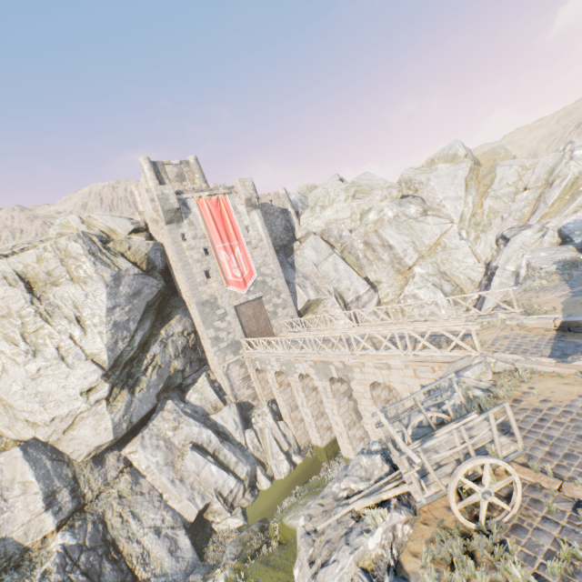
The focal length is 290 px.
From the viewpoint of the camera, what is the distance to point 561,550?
4.06 metres

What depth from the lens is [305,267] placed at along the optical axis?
31.2 metres

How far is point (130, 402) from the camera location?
62.0ft

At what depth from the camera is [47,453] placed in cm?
1706

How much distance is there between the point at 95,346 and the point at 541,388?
21.8 metres

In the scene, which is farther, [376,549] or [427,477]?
[427,477]

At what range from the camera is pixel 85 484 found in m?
16.9

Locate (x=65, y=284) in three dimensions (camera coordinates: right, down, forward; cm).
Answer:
(-1496, -45, 1934)

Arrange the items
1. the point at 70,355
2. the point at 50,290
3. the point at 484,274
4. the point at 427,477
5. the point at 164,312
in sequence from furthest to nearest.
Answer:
the point at 484,274 > the point at 164,312 > the point at 50,290 > the point at 70,355 > the point at 427,477

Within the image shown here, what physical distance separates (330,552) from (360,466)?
2020 mm

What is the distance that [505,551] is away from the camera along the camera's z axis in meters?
4.31

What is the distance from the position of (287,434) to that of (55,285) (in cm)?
1937

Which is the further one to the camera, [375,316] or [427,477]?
[375,316]

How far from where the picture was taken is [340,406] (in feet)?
57.1

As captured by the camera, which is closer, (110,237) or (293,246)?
(110,237)

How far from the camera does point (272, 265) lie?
2777 cm

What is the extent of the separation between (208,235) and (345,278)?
1438 cm

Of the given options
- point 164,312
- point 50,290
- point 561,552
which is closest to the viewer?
point 561,552

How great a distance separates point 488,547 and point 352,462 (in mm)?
2939

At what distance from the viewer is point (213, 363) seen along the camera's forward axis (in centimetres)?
2402

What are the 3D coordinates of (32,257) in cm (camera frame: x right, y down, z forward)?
(-1767, -227, 1988)

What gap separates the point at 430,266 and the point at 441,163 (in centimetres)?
1278

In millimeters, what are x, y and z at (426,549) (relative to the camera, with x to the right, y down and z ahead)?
(2166, 4122, 4637)
